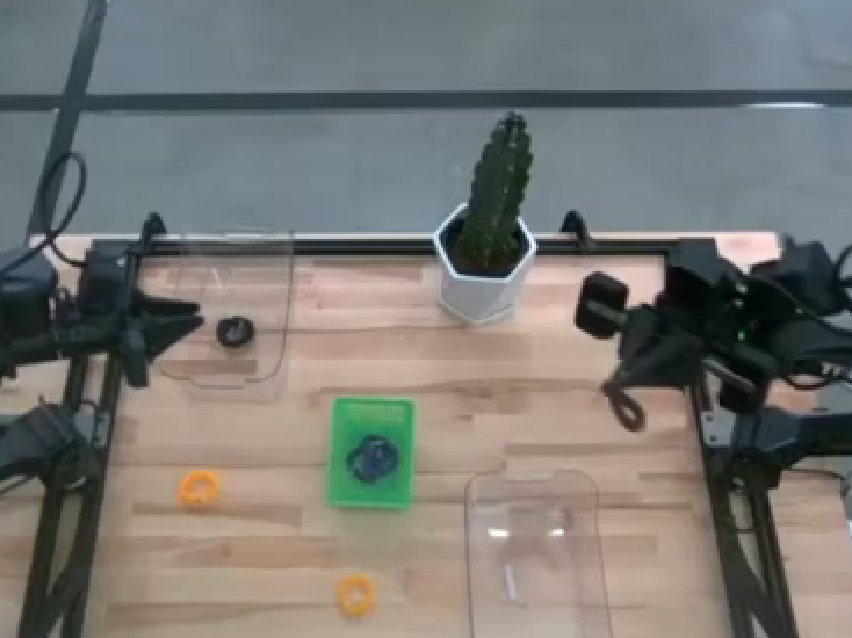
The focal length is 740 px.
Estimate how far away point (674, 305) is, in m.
0.669
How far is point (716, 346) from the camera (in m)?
0.641
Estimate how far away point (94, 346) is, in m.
0.804
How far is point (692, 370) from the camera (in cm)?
64.4
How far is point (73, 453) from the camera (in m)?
0.924
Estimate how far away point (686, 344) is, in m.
0.633
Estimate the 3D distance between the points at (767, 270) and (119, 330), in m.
0.652
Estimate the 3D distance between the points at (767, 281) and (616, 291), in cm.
13.1
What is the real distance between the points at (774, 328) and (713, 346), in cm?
10.0
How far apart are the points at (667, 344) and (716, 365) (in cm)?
4.7
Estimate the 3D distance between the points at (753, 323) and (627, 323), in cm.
16.0
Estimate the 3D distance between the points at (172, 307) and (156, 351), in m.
0.118
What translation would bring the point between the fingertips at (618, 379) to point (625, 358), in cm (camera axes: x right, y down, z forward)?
0.9, -1.8, 0.9
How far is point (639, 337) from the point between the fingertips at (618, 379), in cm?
5.1
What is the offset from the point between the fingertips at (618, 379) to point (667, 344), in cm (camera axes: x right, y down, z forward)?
4.6, -3.0, 1.3
